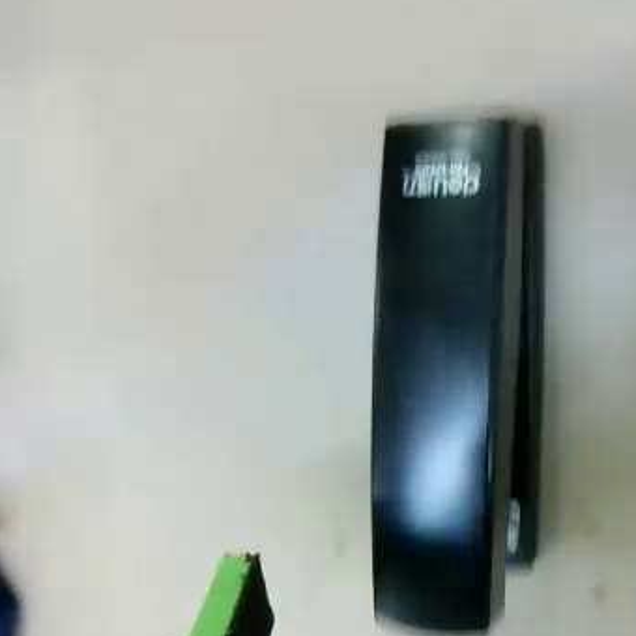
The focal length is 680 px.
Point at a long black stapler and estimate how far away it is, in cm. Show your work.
Position in the image: (451, 369)
Opposite edges: (452, 633), (463, 119)
Size in the image = √((463 - 452)² + (633 - 119)²) = 514 px
Actual size ≈ 11.1 cm
Distance from the camera = focal length · actual size / size in the image = 680 · 11.1 / 514 = 14.7 cm
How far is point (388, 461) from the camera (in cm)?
14.4
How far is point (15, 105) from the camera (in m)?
0.209
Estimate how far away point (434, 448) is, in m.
0.140
